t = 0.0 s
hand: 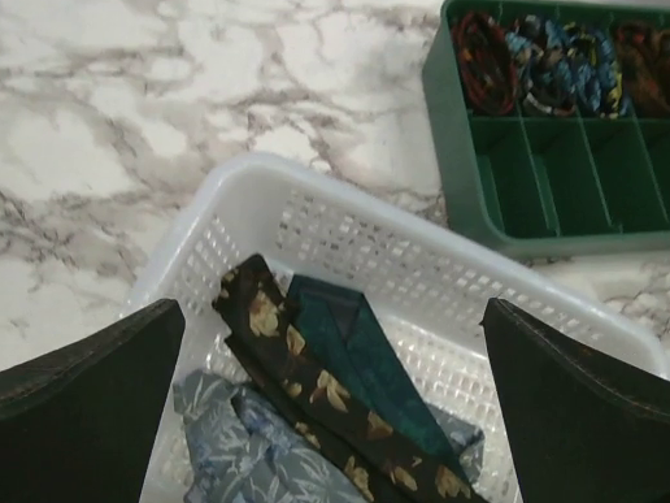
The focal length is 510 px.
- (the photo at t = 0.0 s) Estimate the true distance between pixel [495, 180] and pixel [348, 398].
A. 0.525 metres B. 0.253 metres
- B
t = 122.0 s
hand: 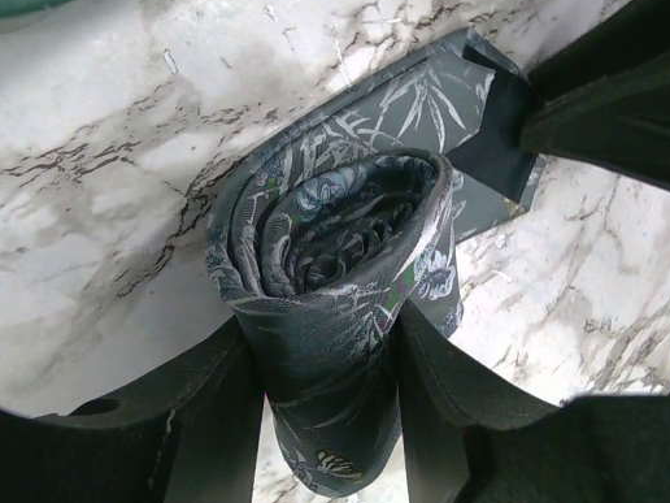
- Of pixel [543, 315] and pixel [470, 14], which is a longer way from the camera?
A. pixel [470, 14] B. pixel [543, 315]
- B
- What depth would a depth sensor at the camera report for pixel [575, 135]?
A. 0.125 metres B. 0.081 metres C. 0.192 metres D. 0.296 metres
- C
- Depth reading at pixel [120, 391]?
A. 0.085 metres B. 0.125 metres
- A
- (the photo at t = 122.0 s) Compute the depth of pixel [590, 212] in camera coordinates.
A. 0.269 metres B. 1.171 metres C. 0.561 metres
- A
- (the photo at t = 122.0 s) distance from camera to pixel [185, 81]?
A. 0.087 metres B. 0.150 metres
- B
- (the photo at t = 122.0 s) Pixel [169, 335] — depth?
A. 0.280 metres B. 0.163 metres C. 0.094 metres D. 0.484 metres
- B
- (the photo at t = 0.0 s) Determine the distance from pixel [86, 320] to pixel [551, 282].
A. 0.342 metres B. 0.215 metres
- A
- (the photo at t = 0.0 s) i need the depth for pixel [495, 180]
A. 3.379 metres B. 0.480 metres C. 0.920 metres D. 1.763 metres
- B
